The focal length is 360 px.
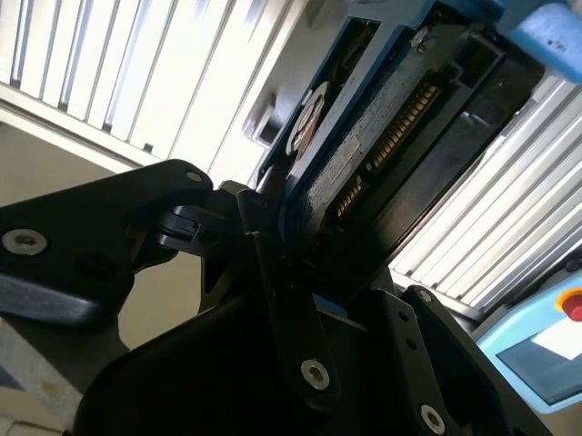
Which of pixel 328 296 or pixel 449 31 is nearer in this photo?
pixel 449 31

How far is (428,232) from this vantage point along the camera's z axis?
39.1 centimetres

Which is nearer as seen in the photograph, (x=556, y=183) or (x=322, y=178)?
(x=322, y=178)

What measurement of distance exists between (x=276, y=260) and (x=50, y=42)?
0.324 m

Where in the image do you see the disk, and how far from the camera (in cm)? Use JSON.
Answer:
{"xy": [363, 135], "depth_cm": 10.7}

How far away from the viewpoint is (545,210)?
0.377 meters

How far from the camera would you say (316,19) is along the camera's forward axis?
279mm

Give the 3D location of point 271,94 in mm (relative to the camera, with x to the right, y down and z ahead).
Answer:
(-15, -105, 311)

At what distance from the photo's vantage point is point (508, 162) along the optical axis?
13.69 inches

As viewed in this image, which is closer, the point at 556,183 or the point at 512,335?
the point at 556,183

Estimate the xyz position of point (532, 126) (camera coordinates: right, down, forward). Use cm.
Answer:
(22.4, -8.2, 32.9)

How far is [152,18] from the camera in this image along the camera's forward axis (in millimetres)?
286

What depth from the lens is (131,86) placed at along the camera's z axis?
12.37 inches

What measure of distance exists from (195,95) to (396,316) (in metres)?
0.280

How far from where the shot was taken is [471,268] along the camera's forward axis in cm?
41.8

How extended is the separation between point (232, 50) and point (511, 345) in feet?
1.460

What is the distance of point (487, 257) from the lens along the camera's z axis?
1.343 feet

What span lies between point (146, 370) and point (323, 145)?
90 mm
